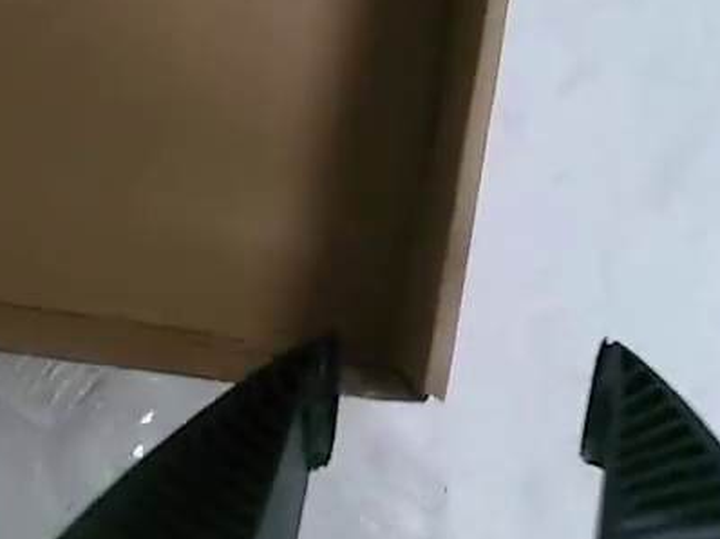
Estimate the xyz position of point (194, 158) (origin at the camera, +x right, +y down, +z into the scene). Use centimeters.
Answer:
(-4.2, -2.8, 21.2)

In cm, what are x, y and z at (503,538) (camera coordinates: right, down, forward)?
(3.7, 6.9, 20.8)

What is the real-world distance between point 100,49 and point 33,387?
8.7 centimetres

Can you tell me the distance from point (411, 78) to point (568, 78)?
4.2 cm

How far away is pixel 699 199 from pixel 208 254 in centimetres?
12.9

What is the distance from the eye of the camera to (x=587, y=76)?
0.701 ft

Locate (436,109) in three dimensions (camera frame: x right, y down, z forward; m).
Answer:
(0.020, -0.041, 0.208)

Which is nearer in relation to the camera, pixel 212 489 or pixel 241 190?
pixel 212 489

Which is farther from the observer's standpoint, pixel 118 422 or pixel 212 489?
pixel 118 422

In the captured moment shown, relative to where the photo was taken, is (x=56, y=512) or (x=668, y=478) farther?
(x=56, y=512)

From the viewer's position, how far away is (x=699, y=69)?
21.4cm

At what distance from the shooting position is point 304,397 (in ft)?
0.410

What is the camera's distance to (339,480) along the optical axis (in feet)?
0.682

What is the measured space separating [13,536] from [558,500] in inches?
5.40

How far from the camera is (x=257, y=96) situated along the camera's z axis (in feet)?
0.700

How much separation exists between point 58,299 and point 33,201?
0.025m

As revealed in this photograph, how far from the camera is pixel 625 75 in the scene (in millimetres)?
214

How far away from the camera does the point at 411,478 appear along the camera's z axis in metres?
0.208

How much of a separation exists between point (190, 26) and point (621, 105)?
0.114 meters

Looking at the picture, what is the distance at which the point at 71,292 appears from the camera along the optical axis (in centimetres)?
20.8

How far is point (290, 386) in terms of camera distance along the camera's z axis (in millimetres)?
126
